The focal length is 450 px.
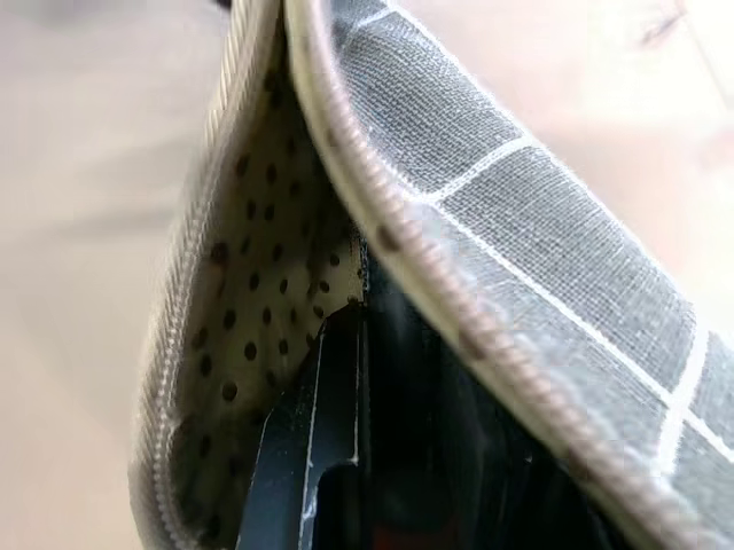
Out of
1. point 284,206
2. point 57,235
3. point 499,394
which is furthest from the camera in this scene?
point 57,235

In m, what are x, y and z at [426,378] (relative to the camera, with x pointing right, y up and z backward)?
(0.011, -0.017, -0.073)

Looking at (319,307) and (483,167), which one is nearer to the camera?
(483,167)

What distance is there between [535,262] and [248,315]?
0.150 ft

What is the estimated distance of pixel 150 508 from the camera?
6.3 centimetres

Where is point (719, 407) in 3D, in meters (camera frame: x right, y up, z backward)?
(0.051, -0.019, -0.063)

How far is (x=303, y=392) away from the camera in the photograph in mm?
65

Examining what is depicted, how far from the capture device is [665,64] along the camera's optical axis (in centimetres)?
19.8

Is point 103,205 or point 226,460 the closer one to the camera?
point 226,460

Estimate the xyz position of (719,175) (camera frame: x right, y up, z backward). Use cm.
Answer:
(15.0, 4.2, -18.7)

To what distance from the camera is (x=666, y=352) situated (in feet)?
0.21

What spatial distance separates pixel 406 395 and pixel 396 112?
0.04 m

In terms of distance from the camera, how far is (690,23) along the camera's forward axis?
0.21 metres

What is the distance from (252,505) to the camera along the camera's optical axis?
0.05m

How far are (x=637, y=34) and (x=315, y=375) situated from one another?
223 mm

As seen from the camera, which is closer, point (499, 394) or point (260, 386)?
point (499, 394)

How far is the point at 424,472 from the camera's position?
0.230ft

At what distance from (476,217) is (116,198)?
124mm

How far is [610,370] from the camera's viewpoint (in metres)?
0.06

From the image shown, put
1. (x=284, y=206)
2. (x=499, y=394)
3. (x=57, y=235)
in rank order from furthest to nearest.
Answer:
(x=57, y=235) → (x=284, y=206) → (x=499, y=394)

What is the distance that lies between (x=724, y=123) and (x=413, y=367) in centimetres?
20.9

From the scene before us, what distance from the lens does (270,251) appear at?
78mm
